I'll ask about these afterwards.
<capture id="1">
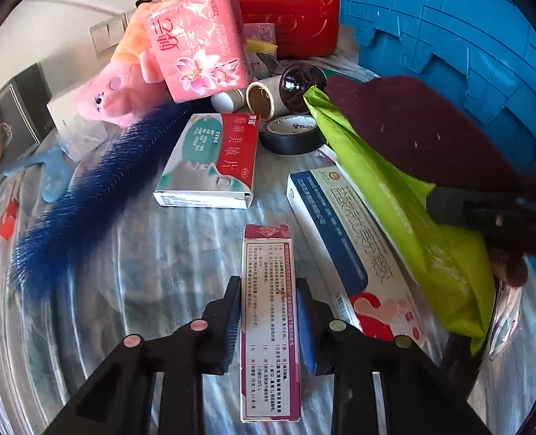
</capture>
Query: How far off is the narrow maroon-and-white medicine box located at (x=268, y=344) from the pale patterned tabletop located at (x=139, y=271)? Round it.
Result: 4 inches
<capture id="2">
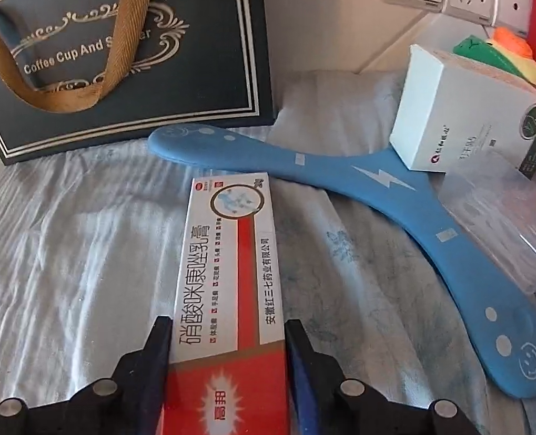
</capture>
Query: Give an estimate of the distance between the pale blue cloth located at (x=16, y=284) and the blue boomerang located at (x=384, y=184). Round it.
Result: 9 inches
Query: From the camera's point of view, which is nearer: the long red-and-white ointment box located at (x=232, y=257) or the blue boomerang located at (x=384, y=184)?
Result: The long red-and-white ointment box
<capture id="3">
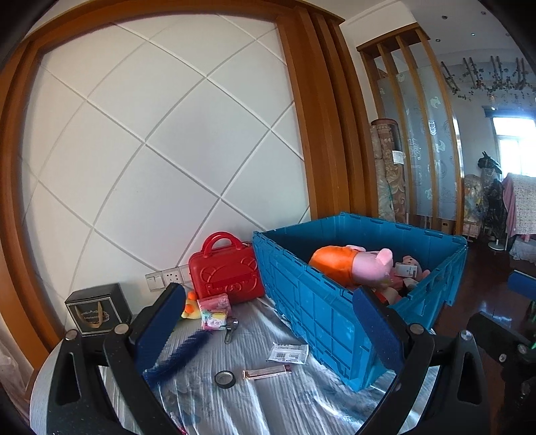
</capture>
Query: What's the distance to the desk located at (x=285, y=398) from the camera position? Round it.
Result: 14 inches
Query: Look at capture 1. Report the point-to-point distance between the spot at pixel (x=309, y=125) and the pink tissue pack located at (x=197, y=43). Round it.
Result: 5 inches
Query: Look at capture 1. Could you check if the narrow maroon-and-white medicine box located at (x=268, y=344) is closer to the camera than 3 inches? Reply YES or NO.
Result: NO
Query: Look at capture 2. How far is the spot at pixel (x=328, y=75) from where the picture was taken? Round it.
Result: 13 inches
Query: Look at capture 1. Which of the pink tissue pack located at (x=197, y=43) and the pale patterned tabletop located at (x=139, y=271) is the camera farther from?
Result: The pink tissue pack
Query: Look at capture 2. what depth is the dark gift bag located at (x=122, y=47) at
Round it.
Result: 7 inches
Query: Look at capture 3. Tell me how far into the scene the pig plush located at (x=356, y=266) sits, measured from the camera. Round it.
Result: 15 inches
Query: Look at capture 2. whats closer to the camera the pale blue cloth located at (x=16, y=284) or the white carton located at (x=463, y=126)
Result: The pale blue cloth
